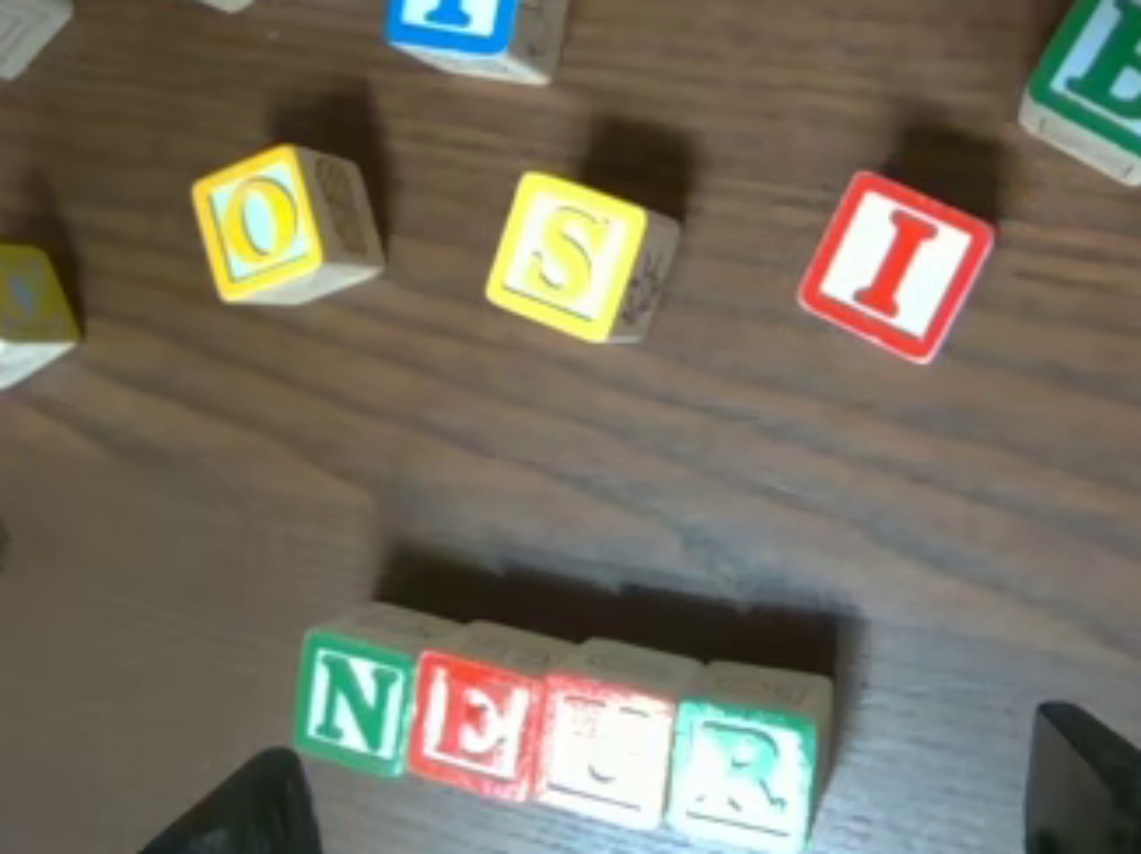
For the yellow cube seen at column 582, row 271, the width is 38 mm.
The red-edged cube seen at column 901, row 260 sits 223 mm from the camera.
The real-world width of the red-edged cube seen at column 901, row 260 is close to 30 mm.
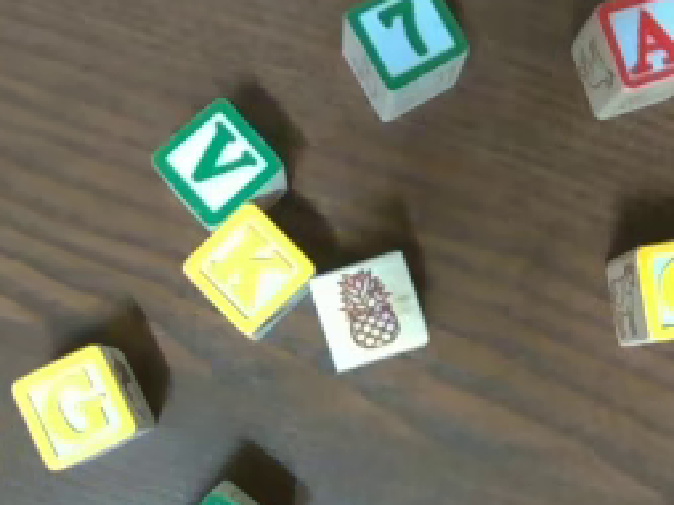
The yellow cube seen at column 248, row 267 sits 265 mm from the camera.
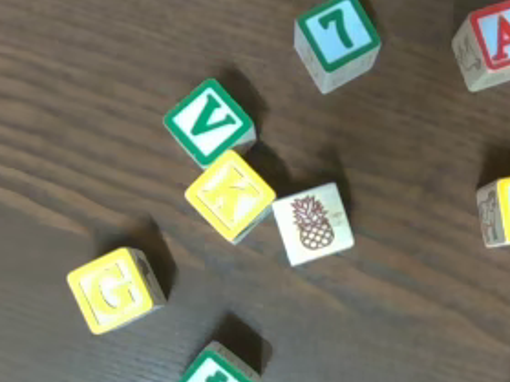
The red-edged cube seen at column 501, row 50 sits 269 mm from the camera.
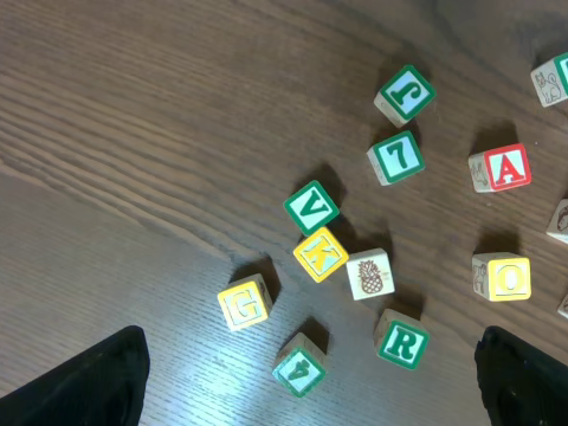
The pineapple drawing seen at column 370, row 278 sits 275 mm from the camera.
